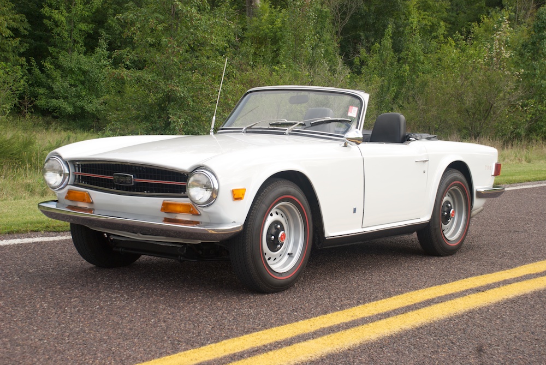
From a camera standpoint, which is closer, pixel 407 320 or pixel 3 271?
pixel 407 320

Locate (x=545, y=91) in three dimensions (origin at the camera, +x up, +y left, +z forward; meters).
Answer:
(3.57, -10.71, 23.62)

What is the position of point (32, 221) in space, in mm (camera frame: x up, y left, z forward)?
(-426, 2643, 6598)

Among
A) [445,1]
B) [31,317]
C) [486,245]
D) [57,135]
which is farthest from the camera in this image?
[445,1]

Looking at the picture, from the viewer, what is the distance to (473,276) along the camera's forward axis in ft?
15.3

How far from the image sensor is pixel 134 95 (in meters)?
16.3

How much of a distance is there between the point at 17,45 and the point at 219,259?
2618 centimetres

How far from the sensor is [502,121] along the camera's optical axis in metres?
22.7

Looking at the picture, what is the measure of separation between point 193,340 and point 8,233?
3.69 meters

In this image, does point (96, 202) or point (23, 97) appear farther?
point (23, 97)

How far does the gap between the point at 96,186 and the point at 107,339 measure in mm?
1321

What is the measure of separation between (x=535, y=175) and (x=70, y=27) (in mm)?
22932

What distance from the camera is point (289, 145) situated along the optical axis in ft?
14.3

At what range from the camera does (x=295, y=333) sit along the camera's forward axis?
3281 mm

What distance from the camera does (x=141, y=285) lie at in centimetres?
419

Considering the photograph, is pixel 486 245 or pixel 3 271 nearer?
pixel 3 271

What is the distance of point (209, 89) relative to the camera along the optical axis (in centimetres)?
1492

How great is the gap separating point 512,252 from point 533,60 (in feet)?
69.0

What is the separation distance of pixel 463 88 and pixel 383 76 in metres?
6.11

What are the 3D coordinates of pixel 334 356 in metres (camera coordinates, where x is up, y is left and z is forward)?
(-0.86, -0.30, 2.97)

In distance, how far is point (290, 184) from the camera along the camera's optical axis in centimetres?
412

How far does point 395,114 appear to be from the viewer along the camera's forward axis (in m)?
5.63

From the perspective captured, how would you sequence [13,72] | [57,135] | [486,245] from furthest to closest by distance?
[13,72]
[57,135]
[486,245]
